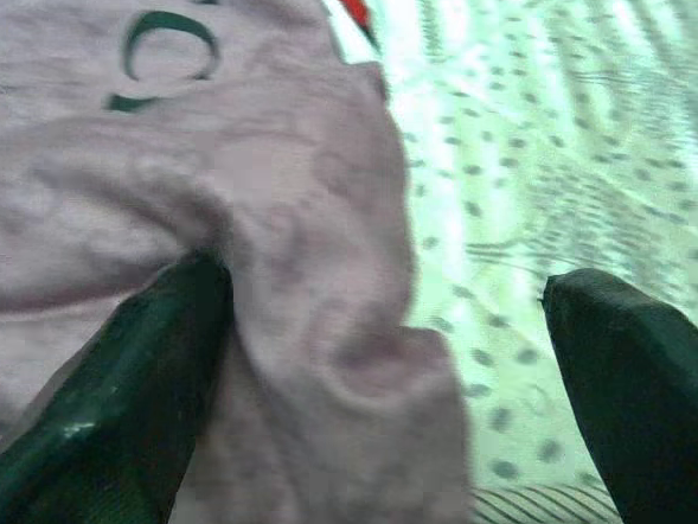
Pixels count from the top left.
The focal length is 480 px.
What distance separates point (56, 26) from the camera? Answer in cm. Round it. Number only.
21

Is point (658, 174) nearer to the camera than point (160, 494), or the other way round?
point (160, 494)

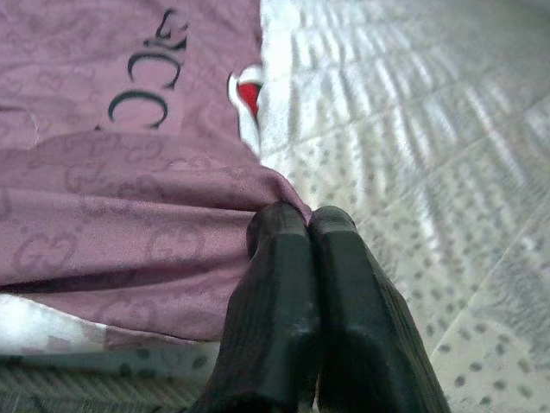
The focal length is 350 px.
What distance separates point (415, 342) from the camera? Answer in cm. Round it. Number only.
6

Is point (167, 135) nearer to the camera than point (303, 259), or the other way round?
point (303, 259)

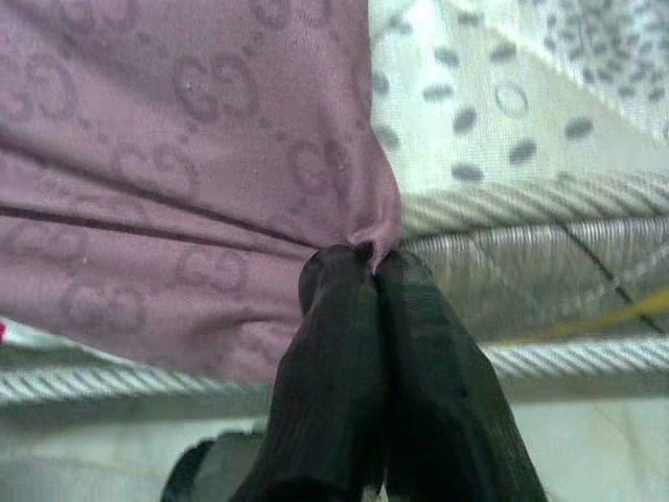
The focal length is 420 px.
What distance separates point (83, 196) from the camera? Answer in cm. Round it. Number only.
12

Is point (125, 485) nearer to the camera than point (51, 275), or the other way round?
point (51, 275)

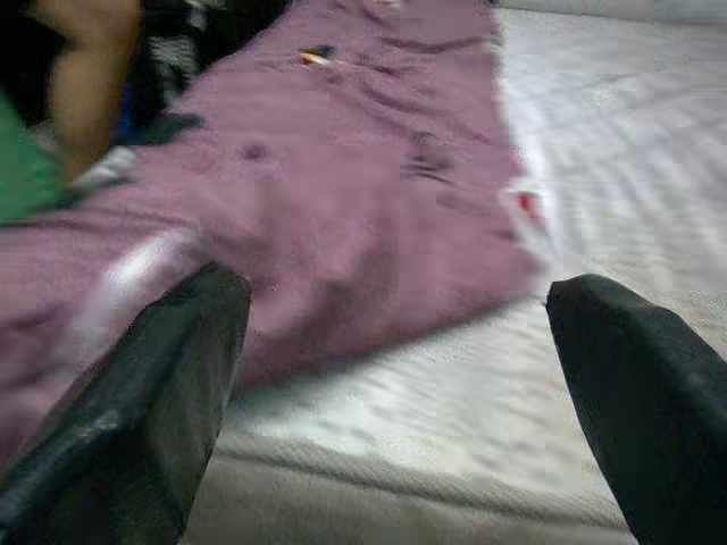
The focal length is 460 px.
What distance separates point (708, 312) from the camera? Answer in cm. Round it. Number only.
34

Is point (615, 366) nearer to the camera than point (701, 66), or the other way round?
point (615, 366)

